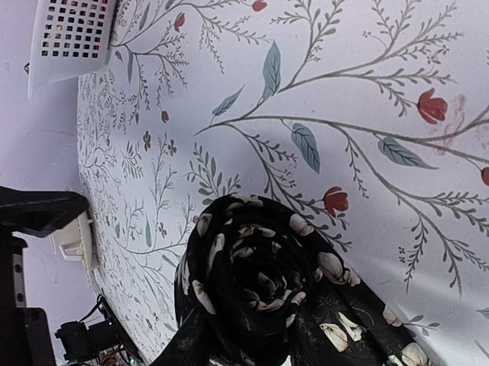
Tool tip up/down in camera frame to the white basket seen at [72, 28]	Up
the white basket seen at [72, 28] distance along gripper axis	21 centimetres
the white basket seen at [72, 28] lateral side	Left
